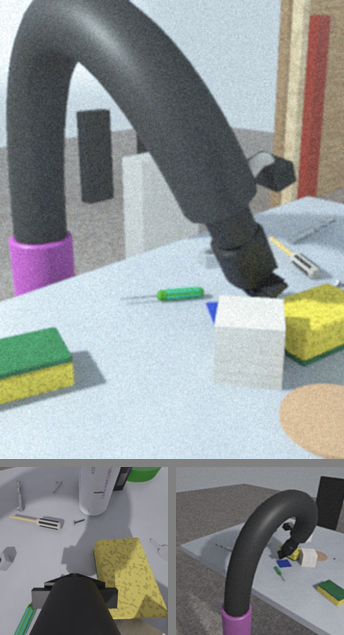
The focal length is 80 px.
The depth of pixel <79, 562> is 0.152 meters.
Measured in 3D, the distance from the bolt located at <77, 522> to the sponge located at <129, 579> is 0.142 meters.
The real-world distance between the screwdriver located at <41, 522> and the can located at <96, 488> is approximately 0.121 meters.
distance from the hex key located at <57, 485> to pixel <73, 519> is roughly 0.132 meters
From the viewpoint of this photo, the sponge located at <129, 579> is 0.110 meters away.
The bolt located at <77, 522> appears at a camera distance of 0.179 meters.
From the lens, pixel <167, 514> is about 0.203 meters away.
